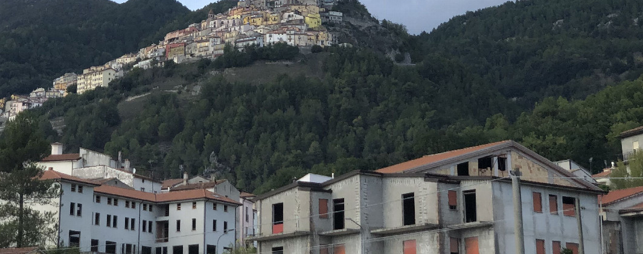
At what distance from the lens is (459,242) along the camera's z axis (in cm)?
5400

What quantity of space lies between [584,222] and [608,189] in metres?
15.7

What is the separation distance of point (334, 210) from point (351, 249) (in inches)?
119

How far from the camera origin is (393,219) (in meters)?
56.9

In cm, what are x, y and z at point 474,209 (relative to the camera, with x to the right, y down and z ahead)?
(793, 430, 5493)

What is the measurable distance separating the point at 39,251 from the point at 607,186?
41.5 meters

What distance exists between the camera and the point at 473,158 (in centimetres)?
6085

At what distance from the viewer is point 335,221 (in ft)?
194

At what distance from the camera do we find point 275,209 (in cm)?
6161

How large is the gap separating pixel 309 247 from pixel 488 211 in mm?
10798

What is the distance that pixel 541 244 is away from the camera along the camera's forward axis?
5392 cm

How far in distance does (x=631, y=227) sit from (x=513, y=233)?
448 inches

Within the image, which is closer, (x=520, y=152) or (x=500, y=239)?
(x=500, y=239)

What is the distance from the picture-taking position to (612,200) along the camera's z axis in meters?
63.3

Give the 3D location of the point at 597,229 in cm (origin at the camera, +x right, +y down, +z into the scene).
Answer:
(1468, 546, 5660)

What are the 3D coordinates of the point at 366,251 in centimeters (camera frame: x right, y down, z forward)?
(242, 667, 5647)

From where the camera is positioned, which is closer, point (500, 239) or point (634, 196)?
point (500, 239)

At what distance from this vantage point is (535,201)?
179ft

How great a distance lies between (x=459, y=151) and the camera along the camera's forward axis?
211ft

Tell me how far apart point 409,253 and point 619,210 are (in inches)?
539
